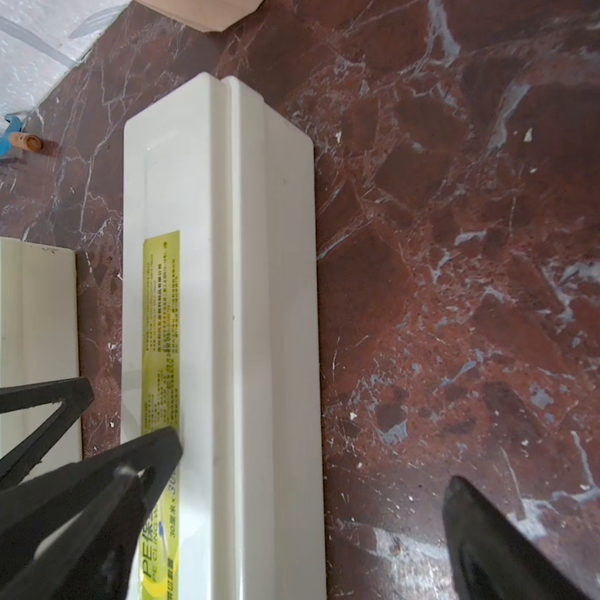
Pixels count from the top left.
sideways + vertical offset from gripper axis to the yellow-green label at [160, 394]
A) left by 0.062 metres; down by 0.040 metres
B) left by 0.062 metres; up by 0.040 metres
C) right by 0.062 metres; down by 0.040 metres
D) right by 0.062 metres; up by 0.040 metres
A
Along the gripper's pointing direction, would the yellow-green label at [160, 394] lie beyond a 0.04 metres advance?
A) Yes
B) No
A
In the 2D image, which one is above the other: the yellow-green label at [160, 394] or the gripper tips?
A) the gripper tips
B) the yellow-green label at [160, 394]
B
